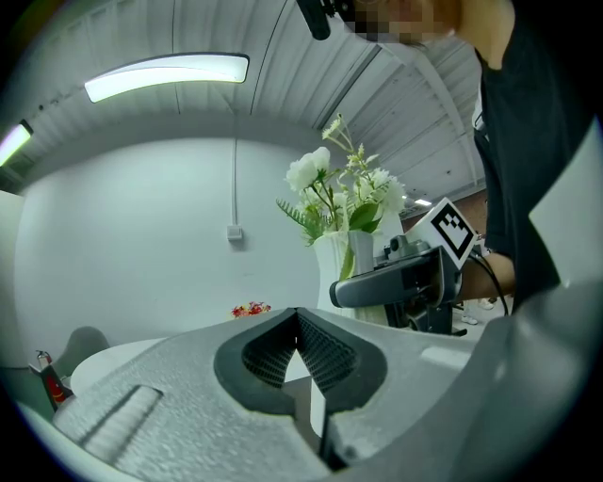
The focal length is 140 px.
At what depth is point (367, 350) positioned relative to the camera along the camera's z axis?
0.05 m

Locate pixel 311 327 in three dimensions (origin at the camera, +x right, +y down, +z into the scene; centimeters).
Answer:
(0.6, 5.8, 8.5)

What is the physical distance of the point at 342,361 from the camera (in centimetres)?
5.8

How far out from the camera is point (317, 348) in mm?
79

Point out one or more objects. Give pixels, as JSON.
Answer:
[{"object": "held vase", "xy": [340, 260]}]

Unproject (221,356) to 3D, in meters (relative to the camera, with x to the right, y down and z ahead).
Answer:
(-0.035, 0.052, 0.047)

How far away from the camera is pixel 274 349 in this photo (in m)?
0.08

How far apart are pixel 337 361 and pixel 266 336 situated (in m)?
0.04

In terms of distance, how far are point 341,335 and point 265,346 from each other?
0.149 feet

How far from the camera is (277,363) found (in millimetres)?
81

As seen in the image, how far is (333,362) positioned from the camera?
6.5 centimetres

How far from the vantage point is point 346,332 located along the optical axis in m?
0.07

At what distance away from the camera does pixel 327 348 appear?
6.9cm

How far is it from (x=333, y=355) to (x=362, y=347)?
2.0 cm

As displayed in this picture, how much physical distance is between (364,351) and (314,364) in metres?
0.05
